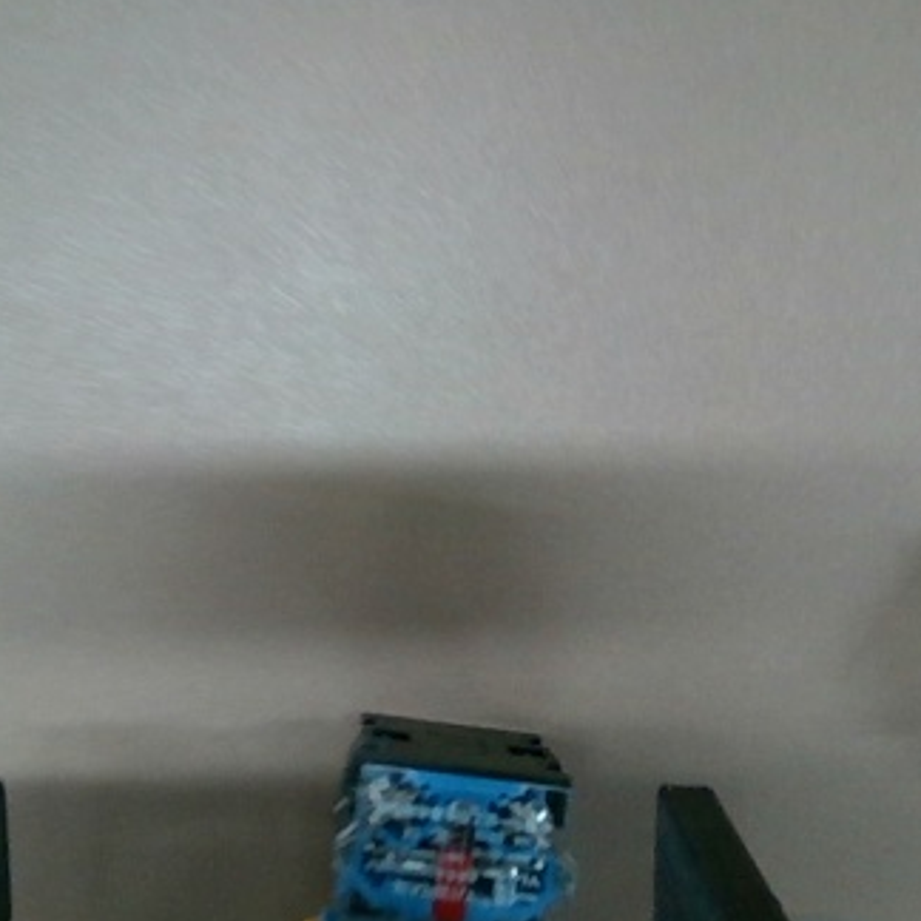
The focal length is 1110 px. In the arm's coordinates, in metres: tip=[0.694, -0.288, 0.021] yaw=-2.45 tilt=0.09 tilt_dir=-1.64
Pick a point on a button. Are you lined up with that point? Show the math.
Button: at (453, 865)
Going straight down, the gripper lands at: (335, 782)
Gap right in the image ≈ 0.018 m
Gap up in the image ≈ -0.010 m
Image right, in the arm's axes = (cos(yaw), sin(yaw)) = (cos(-2.45), sin(-2.45)) = (-0.770, -0.638)
Image up, in the arm's axes = (-sin(yaw), cos(yaw)) = (0.638, -0.770)
Move = gap right · image right + gap up · image up = 0.018 · (-0.770, -0.638) + (-0.010) · (0.638, -0.770) = (-0.020, -0.004) m
Target = tip + move = (0.694, -0.288) + (-0.020, -0.004) = (0.674, -0.292) m
Distance to move = √((-0.020)² + (-0.004)²) = 0.02040 m
Lined up (within 0.02 m)? 0.02040 ≥ 0.02, so no
